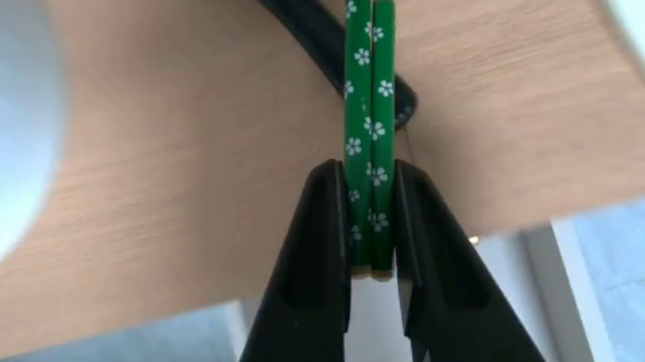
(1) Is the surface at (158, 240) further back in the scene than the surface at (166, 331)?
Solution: no
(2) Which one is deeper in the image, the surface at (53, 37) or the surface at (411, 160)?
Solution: surface at (53, 37)
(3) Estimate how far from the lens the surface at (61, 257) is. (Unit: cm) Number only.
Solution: 21.4
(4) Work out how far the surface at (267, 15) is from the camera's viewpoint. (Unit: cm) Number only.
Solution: 20.3
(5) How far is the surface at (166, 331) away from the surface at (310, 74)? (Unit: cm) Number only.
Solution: 99.3
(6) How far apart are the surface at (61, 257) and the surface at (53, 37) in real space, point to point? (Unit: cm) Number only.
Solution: 10.5
